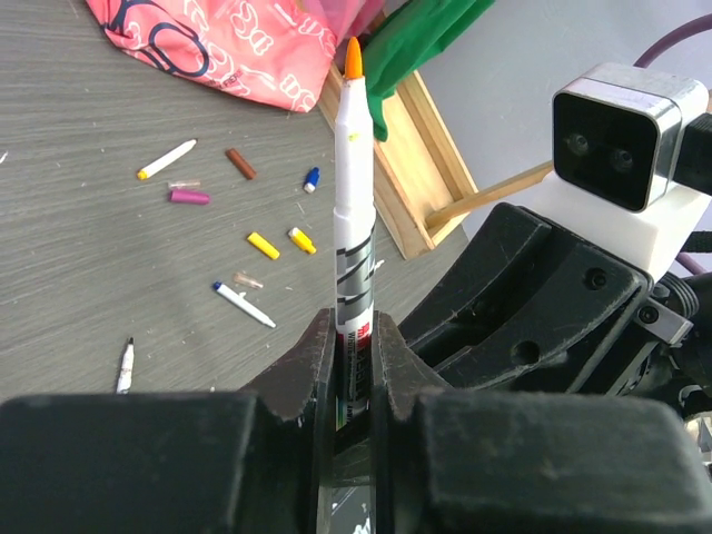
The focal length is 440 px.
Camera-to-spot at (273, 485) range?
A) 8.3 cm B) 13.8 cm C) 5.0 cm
C) 5.0 cm

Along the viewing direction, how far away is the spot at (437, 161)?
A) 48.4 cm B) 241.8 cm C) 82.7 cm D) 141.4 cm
C) 82.7 cm

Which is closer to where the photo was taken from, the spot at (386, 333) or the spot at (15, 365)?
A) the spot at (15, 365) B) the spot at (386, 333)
B) the spot at (386, 333)

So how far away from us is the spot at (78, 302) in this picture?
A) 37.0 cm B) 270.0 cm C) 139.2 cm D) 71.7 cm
A) 37.0 cm

